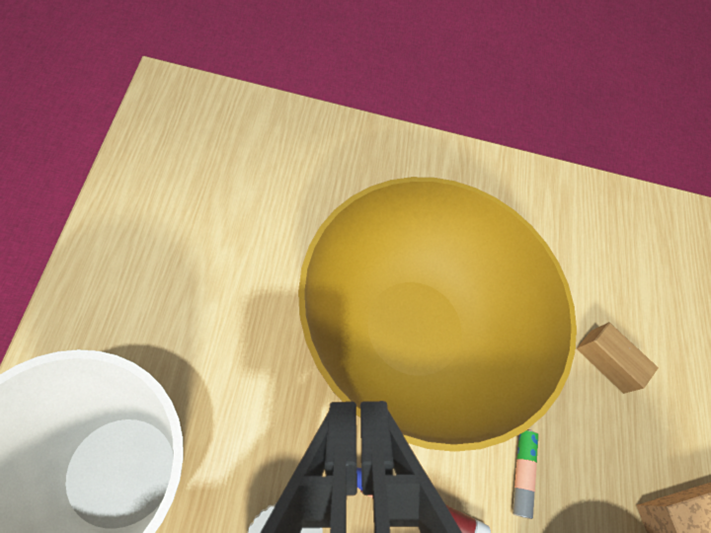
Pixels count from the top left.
- sensor-to-cup @ (86, 446) distance (centimeters): 25
- excess range of the surface at (429, 115) relative to the battery @ (525, 475) (centimeters): 123
- lens-to-block @ (617, 358) distance (centimeters): 30
- the surface at (275, 305) vs the surface at (678, 27) nearer: surface at (275, 305)
- the surface at (250, 75)/the surface at (143, 128) farther from lens: surface at (250, 75)
- the bowl @ (438, 312) depth estimate (centimeters): 31
